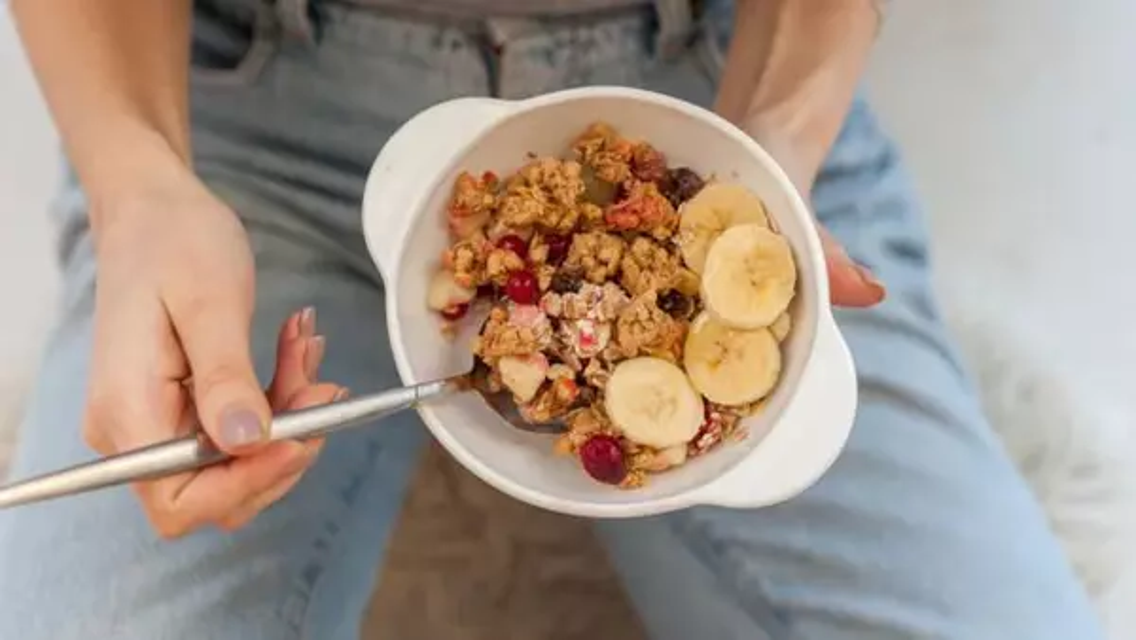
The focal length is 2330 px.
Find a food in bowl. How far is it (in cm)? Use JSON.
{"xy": [621, 302], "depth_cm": 72.6}
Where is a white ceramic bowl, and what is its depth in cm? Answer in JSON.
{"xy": [527, 455], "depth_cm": 74.1}
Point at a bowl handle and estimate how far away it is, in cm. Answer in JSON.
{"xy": [798, 432], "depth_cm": 72.3}
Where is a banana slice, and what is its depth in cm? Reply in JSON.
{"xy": [748, 277], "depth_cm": 72.0}
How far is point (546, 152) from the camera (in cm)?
75.7
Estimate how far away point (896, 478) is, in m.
0.846
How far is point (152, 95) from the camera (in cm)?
81.4
